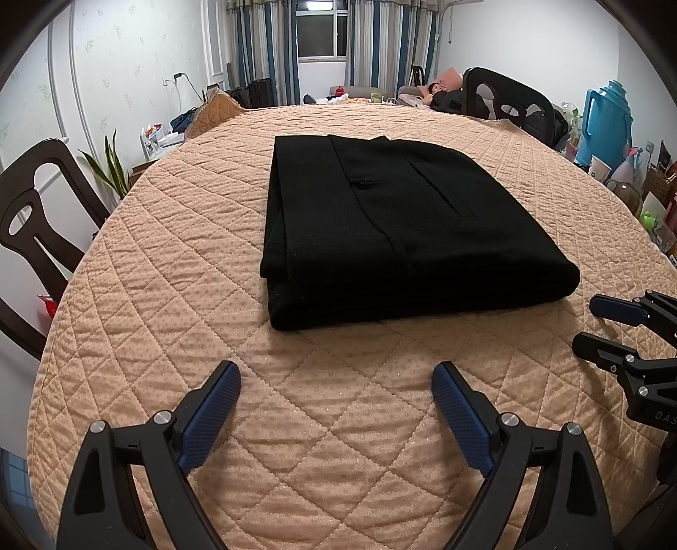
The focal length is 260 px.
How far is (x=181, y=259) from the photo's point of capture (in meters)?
0.17

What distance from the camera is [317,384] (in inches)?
4.44

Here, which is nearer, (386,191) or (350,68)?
(386,191)

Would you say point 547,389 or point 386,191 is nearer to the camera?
point 547,389

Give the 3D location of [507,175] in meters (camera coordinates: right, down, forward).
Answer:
(0.234, -0.155, 0.272)

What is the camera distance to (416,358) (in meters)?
0.12

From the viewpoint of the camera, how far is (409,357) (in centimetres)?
12.1

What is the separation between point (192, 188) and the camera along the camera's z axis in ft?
0.78

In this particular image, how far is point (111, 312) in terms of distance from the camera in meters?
0.14

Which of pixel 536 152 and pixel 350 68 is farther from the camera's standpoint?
pixel 350 68

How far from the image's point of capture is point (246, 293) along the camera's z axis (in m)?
0.14

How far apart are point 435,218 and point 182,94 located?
291.4 cm

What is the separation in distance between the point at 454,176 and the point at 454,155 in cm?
4.9

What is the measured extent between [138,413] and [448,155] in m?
0.32

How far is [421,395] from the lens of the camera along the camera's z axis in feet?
0.35

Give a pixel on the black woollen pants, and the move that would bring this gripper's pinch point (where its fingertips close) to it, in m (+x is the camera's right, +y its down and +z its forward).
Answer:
(406, 229), offset (0.041, -0.069, 0.009)

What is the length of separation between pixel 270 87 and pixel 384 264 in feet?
13.53

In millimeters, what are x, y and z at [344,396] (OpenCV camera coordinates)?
(4, 47, 109)
